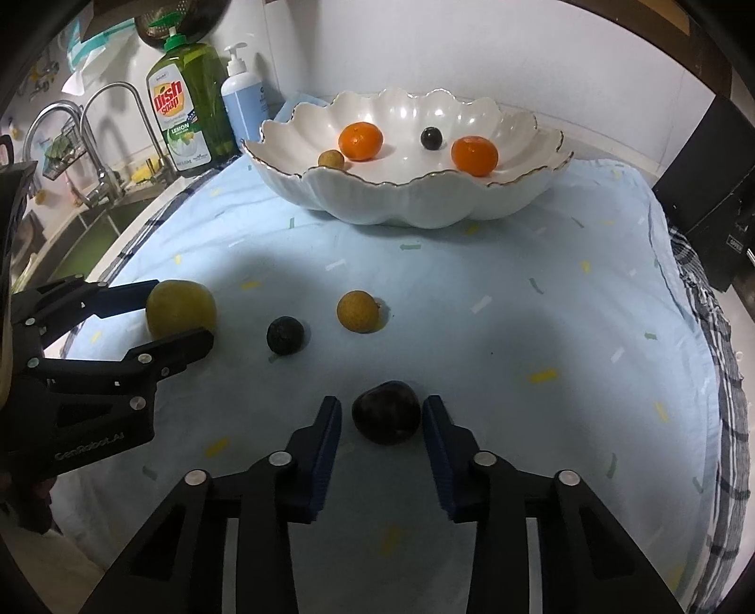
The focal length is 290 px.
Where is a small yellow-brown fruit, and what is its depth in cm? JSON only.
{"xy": [357, 310], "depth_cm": 14.9}
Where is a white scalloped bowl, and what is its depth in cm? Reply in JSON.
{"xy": [410, 184], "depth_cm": 13.0}
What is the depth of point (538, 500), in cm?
6.1
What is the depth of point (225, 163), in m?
0.332
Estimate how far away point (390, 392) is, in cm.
11.8
